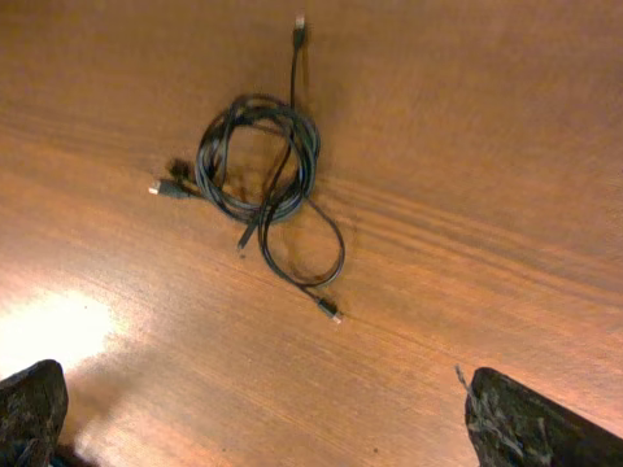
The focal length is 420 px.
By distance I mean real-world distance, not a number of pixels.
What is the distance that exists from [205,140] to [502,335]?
0.924 ft

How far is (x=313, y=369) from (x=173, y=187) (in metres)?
0.221

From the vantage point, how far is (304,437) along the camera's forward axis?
1.158 feet

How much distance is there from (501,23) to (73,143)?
45.0 centimetres

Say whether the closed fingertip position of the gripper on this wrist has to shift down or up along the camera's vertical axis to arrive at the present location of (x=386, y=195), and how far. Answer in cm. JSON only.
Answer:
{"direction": "up", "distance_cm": 6.6}

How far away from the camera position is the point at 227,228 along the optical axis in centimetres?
39.4

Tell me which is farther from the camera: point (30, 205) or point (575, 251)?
point (30, 205)

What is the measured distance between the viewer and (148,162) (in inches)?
16.97

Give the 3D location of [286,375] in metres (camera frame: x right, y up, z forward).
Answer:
(-0.023, -0.123, 0.363)

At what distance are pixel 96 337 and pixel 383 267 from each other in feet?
1.014

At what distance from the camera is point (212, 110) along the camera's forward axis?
41.4cm

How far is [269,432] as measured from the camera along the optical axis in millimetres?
362

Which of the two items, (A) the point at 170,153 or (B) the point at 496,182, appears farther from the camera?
(A) the point at 170,153

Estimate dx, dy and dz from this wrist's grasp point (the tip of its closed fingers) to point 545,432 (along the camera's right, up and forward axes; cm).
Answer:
(4.8, 0.1, -2.1)

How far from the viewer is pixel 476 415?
9.5 centimetres

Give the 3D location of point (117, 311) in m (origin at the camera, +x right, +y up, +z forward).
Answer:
(-0.204, -0.082, 0.423)

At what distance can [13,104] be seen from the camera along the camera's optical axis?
508 millimetres

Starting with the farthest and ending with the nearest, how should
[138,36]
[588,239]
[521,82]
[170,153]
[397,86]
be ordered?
1. [138,36]
2. [170,153]
3. [397,86]
4. [521,82]
5. [588,239]

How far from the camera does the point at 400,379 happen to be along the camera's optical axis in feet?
1.102

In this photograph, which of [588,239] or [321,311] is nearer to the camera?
[588,239]

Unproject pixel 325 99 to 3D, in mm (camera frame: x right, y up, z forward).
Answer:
(11, 120, 379)

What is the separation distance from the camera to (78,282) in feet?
1.455

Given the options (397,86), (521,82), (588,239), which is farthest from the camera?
(397,86)

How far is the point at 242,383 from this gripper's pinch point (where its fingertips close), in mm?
302

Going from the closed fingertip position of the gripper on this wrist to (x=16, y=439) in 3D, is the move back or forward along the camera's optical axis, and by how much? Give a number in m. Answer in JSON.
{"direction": "back", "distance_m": 0.022}

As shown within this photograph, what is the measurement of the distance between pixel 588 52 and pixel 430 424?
297 mm

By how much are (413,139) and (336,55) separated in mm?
106
